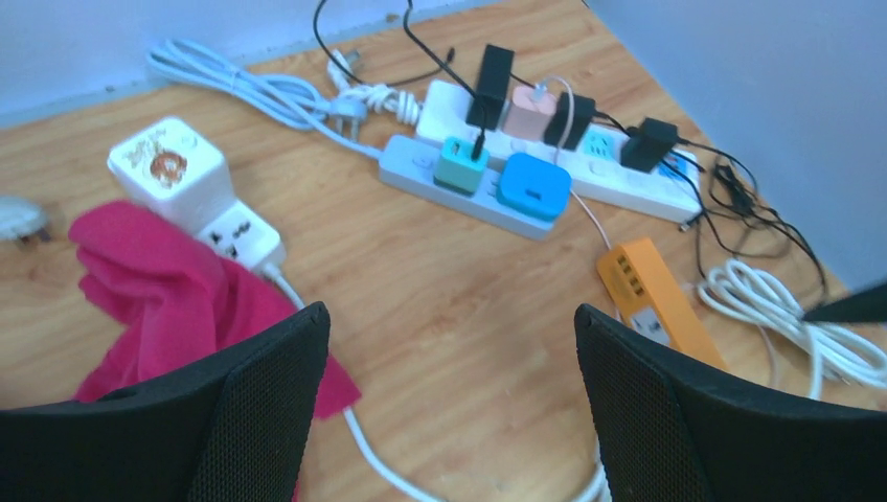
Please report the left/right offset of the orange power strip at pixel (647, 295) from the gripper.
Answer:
0.165 metres to the right
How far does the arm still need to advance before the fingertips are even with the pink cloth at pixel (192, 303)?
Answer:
roughly 0.070 metres
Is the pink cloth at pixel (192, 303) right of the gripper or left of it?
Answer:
left
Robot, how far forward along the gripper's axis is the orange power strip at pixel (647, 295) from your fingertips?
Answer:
roughly 0.141 metres
